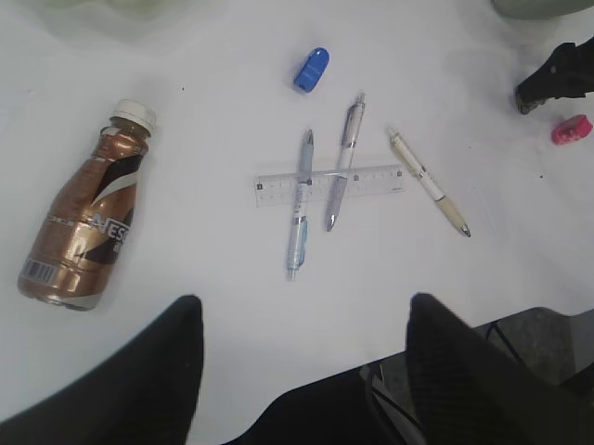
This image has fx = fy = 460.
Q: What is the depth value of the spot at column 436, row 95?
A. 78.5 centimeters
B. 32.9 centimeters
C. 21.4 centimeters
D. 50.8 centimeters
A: D. 50.8 centimeters
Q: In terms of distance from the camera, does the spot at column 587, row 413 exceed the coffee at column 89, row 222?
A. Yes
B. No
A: B. No
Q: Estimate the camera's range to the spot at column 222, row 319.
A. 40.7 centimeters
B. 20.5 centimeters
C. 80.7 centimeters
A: A. 40.7 centimeters
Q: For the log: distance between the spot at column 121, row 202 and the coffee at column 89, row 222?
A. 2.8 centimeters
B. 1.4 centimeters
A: A. 2.8 centimeters
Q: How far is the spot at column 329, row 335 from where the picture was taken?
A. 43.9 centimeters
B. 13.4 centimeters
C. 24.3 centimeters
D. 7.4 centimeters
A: A. 43.9 centimeters
